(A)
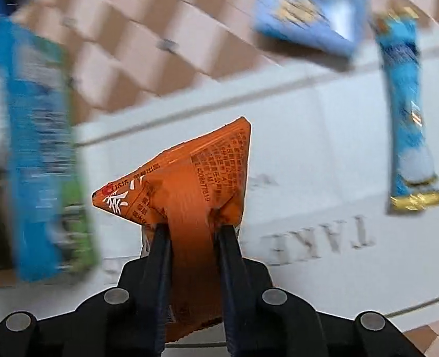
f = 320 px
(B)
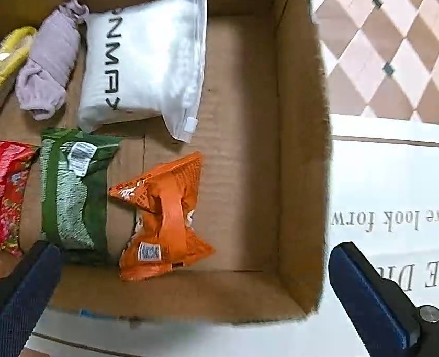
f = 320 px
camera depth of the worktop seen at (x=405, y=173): 28.9 cm
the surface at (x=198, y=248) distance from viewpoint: 25.6 cm
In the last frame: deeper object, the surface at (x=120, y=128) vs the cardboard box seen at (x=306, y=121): The surface at (x=120, y=128)
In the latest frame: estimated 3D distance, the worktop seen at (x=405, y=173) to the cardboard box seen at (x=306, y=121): 15.9 cm
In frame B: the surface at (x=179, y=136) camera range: 25.4 cm
